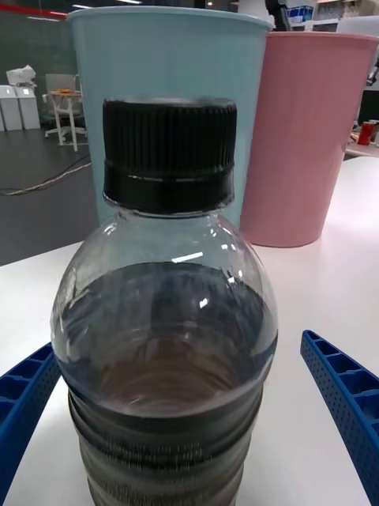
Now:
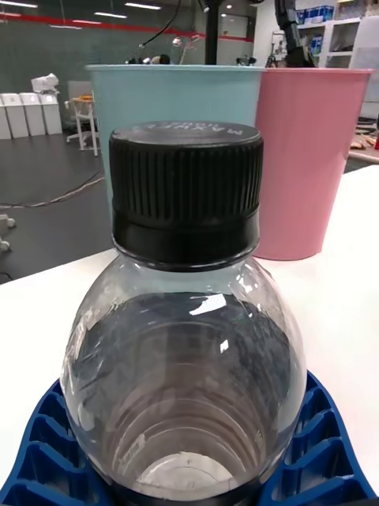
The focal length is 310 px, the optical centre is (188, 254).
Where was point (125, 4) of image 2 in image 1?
out of view
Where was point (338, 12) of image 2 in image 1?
[317, 12]
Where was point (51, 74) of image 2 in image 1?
[28, 66]
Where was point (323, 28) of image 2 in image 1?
[303, 27]
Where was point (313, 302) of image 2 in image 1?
[317, 290]
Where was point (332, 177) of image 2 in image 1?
[334, 157]
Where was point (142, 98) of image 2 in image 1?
[131, 49]
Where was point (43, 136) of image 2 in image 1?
[19, 131]
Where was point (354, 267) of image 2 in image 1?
[355, 254]
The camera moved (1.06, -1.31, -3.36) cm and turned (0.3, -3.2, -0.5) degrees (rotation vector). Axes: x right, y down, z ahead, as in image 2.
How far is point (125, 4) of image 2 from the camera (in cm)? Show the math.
Same point in image 1: out of view, so can't triangulate
Depth by eye ≈ 592.9 cm
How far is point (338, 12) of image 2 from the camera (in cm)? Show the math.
Same point in image 1: (317, 12)
Lens distortion: small
With the camera's turn undone = (317, 12) rotated by (-0.3, 3.2, 0.5) degrees = (339, 10)
Disparity in y = 10 − 12 = -2 px, too small to triangulate
Depth by eye ≈ 572.9 cm
